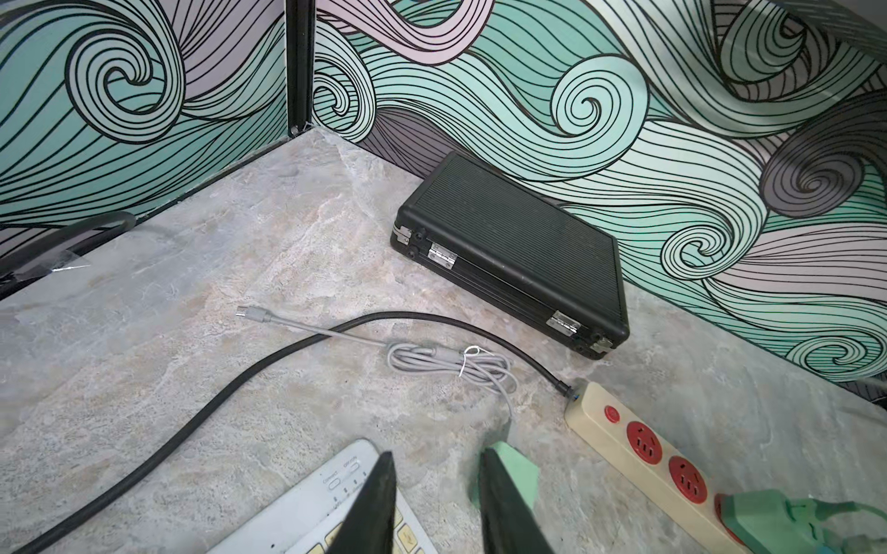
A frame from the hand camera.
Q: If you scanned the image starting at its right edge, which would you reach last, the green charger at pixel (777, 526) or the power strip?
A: the power strip
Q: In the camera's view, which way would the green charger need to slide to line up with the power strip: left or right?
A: left
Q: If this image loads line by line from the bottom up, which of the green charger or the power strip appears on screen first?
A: the green charger
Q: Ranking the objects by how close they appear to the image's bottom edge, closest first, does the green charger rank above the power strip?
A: yes
